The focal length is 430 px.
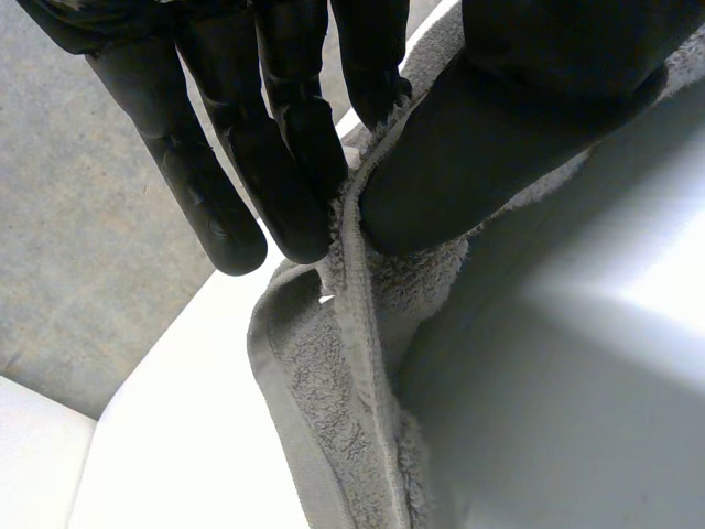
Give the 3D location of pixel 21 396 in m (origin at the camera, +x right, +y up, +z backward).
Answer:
(-0.444, -0.171, -0.572)

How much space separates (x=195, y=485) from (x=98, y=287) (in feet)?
1.190

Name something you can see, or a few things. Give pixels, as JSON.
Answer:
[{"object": "flat woven hem", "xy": [349, 331]}]

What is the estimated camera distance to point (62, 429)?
570mm

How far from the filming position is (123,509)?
0.428 metres

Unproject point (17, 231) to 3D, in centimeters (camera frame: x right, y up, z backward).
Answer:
(-44.7, 4.8, -56.9)

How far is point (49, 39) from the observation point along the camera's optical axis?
1.789 ft

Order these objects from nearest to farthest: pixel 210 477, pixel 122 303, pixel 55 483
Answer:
pixel 210 477
pixel 55 483
pixel 122 303

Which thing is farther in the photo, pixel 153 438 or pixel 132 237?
pixel 132 237

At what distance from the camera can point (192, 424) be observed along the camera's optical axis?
1.466 ft

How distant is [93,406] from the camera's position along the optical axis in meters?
0.641

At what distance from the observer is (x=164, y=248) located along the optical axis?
25.36 inches

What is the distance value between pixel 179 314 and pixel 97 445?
205 mm

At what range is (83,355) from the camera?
0.627m

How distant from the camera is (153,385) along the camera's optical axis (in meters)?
0.563

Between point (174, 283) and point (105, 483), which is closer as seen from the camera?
point (105, 483)

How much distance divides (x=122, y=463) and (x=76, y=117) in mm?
444

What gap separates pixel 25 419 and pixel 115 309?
0.172m
